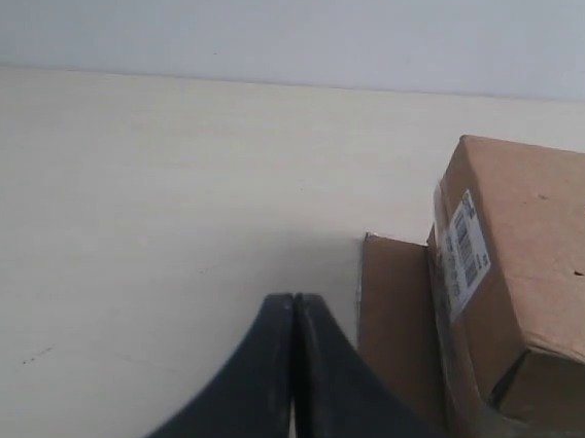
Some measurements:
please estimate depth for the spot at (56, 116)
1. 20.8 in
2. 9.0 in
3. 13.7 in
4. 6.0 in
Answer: 1
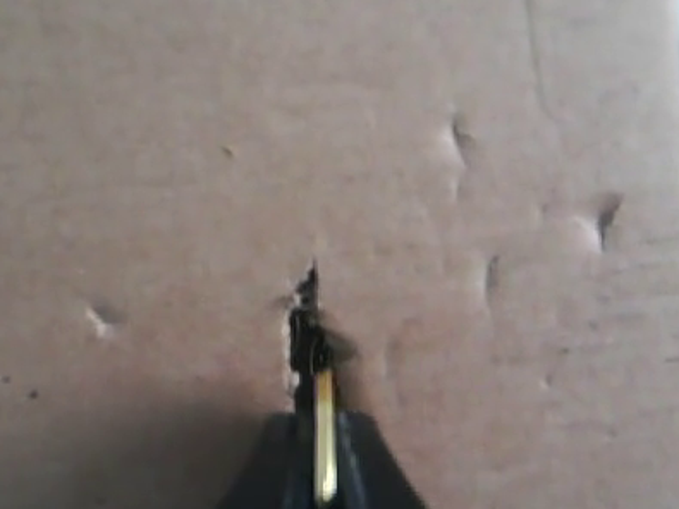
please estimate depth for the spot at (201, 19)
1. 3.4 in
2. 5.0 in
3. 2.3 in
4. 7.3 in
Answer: 2
